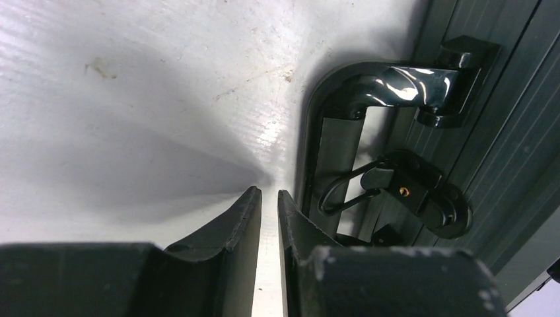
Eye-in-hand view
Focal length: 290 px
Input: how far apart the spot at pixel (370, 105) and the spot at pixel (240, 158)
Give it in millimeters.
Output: Approximately 65 millimeters
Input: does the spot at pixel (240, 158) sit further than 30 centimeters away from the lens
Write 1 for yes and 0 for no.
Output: 0
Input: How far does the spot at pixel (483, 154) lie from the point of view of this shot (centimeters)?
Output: Approximately 13.0 centimeters
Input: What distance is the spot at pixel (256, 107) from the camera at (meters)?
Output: Approximately 0.128 meters
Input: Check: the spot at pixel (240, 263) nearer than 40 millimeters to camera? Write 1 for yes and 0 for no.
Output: 0
